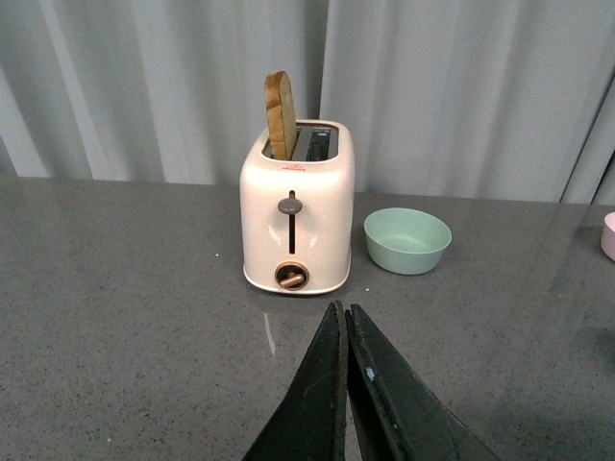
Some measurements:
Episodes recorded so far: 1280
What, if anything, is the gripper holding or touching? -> The gripper isn't holding or touching anything.
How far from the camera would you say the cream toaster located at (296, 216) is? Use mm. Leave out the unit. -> 401
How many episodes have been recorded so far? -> So far, 1280 episodes have been recorded.
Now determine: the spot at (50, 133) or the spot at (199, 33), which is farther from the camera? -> spot at (50, 133)
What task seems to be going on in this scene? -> Toasting bread
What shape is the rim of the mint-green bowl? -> The rim of the mint-green bowl is round.
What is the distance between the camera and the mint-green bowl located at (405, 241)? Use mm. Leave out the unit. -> 587
